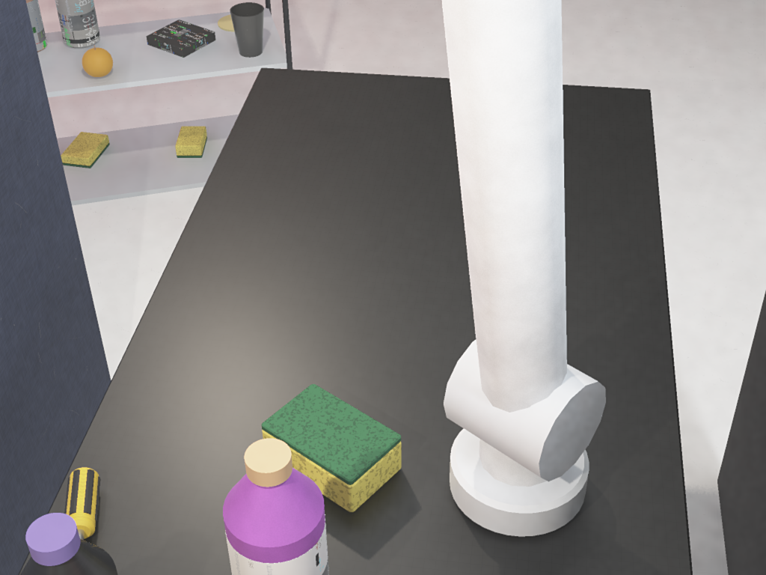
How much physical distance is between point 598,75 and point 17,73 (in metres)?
1.82

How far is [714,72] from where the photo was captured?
294.9 centimetres

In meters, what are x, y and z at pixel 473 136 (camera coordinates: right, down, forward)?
(0.052, -0.086, 0.642)

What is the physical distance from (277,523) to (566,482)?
0.833ft

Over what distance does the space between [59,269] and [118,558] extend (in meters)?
0.88

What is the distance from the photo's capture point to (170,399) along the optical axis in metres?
0.99

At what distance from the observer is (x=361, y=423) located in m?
0.91

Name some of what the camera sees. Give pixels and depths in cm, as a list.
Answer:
- sponge [336, 445]: 89.5 cm

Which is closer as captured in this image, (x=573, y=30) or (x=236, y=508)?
(x=236, y=508)

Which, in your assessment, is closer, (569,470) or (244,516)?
(244,516)

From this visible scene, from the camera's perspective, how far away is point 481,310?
75.4 cm

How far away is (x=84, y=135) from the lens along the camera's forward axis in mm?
2663

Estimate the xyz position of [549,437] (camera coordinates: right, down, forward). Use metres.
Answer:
(0.118, 0.107, 0.799)

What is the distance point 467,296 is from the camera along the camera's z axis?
1101 millimetres

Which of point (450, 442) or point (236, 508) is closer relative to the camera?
point (236, 508)

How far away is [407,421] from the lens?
38.15 inches

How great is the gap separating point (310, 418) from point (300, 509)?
193 millimetres

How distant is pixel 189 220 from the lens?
3.966ft
